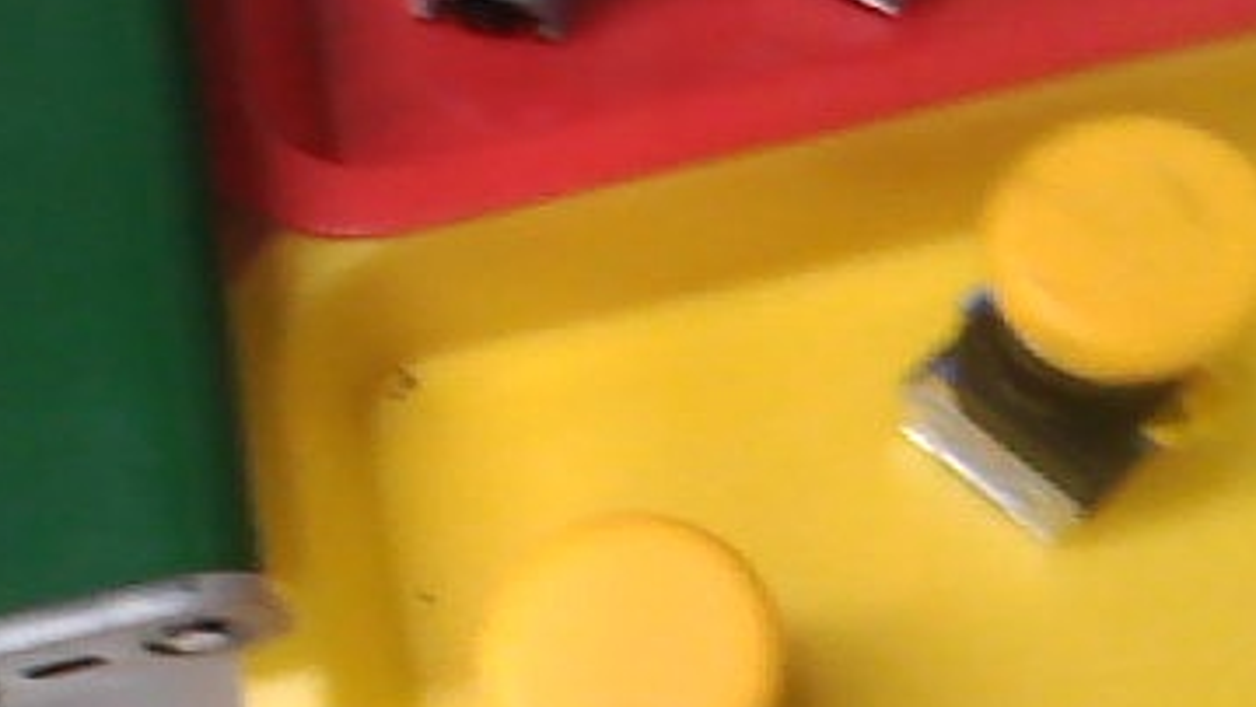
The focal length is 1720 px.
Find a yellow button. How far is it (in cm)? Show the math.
Location: (1138, 236)
Endpoints: (1135, 117), (1135, 383)
Size in the image = 383 - 117 = 266 px
True size ≈ 3.6 cm
Depth = focal length × true size / size in the image = 1720 × 3.6 / 266 = 23.3 cm
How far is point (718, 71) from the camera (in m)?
0.324
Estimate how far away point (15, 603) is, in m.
0.238
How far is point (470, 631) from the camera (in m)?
0.297
